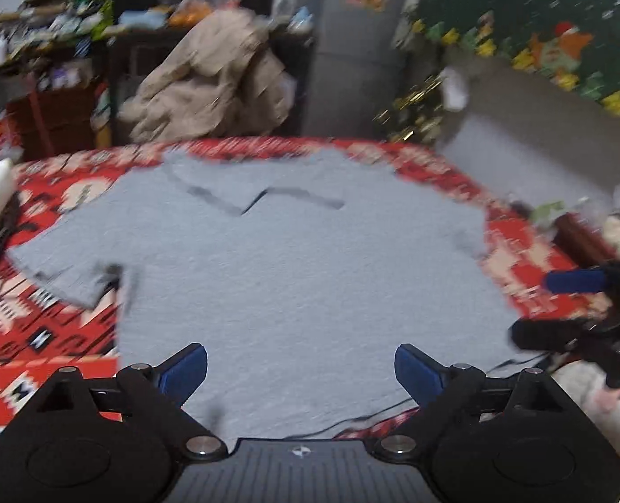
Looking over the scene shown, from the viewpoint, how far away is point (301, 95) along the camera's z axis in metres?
1.565

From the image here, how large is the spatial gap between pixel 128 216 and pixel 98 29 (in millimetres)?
1558

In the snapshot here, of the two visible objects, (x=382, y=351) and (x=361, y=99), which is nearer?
(x=382, y=351)

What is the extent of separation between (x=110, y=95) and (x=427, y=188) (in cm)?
155.9

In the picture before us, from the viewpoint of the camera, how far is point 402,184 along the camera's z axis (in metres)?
0.503

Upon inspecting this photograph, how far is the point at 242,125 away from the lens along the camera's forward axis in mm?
1145

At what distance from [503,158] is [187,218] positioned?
134.4 cm

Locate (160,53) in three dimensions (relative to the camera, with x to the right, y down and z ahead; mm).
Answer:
(-803, -1107, 1444)

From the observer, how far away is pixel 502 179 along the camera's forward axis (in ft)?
4.030

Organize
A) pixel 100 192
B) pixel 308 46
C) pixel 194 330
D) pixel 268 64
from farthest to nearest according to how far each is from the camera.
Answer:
1. pixel 308 46
2. pixel 268 64
3. pixel 100 192
4. pixel 194 330

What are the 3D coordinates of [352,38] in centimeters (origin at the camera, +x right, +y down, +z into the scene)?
(21.6, -107.1, 140.3)

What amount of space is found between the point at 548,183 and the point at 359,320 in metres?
1.198

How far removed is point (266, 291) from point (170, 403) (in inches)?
7.95

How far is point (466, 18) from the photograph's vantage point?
981mm

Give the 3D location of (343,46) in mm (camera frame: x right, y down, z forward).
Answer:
(173, -1029, 1424)

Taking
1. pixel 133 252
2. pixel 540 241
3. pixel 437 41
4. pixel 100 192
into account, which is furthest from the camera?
pixel 437 41

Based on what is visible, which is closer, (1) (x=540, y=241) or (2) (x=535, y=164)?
(1) (x=540, y=241)

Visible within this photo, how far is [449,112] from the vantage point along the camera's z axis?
1427 mm

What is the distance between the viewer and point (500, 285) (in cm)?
34.0

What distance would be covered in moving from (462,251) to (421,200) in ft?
0.392

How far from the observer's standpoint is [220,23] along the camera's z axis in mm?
877

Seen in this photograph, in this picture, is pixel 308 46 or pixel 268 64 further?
pixel 308 46

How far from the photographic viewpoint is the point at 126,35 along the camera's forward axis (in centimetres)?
109.6
